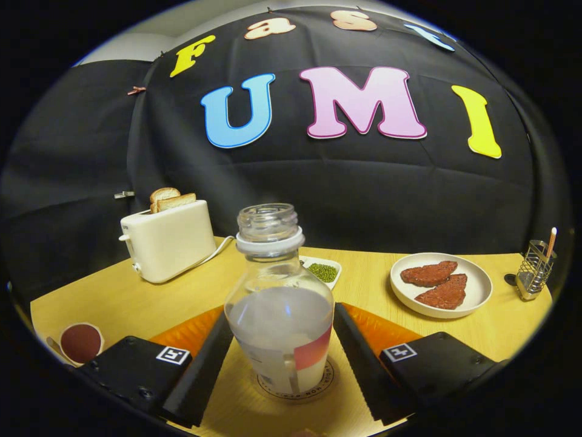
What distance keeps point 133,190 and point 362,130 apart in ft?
3.611

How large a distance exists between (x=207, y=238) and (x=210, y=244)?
0.066ft

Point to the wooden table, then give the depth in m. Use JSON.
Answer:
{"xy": [136, 303], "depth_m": 0.250}

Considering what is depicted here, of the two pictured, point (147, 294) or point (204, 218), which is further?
point (204, 218)

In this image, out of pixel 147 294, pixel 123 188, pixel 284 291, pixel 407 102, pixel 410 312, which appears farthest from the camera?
pixel 123 188

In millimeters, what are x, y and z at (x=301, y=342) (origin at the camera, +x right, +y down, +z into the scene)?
(6, 74, 85)

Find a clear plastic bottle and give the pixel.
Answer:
[280, 316]

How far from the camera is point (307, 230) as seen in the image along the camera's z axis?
1.930 ft

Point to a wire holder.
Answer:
[536, 270]

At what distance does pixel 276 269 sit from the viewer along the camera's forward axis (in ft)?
0.325

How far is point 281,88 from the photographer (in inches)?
19.75

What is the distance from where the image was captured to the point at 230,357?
0.159m

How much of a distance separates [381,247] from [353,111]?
447mm

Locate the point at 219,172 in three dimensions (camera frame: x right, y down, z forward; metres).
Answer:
(-0.248, -0.187, 0.642)

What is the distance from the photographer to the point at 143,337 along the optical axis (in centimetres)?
16.6

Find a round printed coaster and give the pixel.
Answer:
(322, 383)

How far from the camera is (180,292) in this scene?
30.4 centimetres

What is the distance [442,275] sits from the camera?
25.9cm

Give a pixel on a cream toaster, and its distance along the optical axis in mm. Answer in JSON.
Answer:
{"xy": [170, 240], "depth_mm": 349}

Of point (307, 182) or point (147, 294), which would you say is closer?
point (147, 294)

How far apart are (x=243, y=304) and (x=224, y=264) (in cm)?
36.1

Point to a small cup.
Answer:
(81, 342)

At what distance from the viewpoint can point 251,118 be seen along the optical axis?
559mm
